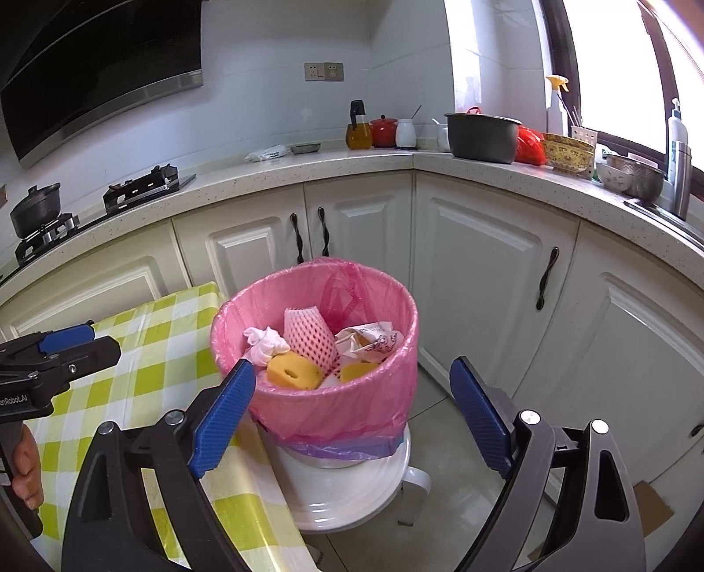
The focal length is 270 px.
Point [441, 405] vs point [266, 247]: how much deeper into the scene is the first (centimeters)?
Answer: 31.9
Depth to point [383, 453], please. Report lengths in centimeters.
Answer: 25.9
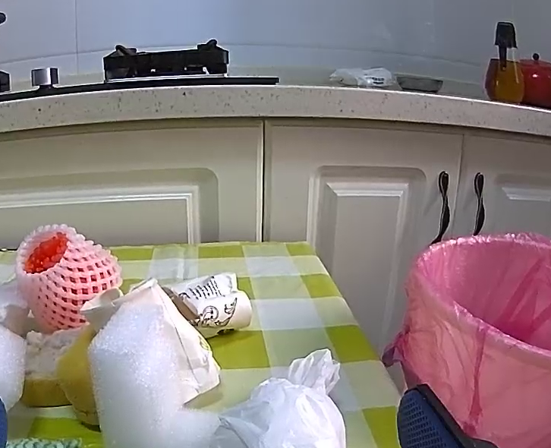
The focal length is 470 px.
Point [30, 20] vs point [426, 253]: how much deeper into the scene is the first (centimeters)?
Answer: 59.3
Depth to point [417, 186], please. Report lengths in centimeters.
Answer: 65.9
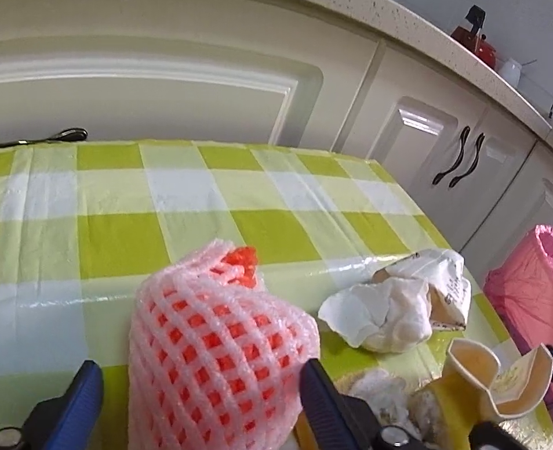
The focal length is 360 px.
Depth to point [181, 401], please. Report lengths in centimeters.
Answer: 10.2
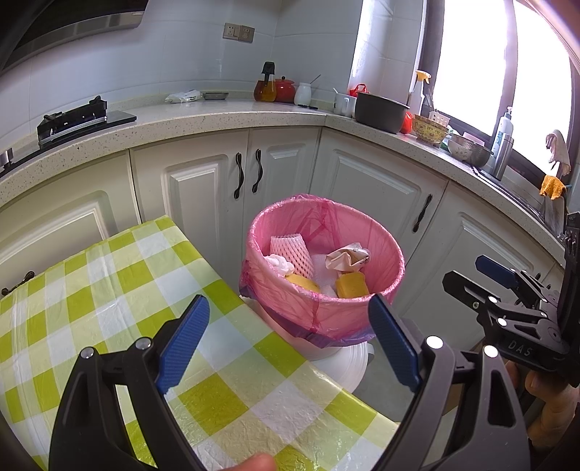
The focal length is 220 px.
Depth to point [331, 150], please. Report lengths in centimeters.
Answer: 70.9
